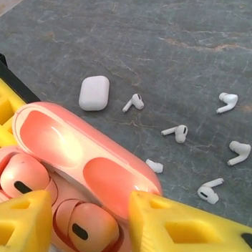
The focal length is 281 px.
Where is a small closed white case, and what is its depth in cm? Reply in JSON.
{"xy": [94, 92], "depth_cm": 42.4}
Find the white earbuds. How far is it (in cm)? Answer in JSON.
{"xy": [227, 102], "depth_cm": 36.5}
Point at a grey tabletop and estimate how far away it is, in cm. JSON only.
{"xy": [200, 14], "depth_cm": 47.9}
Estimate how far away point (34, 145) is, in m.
0.102
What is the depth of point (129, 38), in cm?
49.6
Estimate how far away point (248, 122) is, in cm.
34.9
